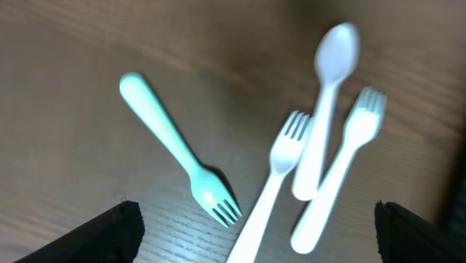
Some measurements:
[INFO] the white spoon located at [338, 46] approach depth from fingertips: 7.3 inches
[INFO] the white spoon located at [338, 46] L-R distance from jaws: right by 2.9 inches
[INFO] wrist frame vert delta from the tool axis to the white spoon located at [338, 46]: up by 0.6 inches
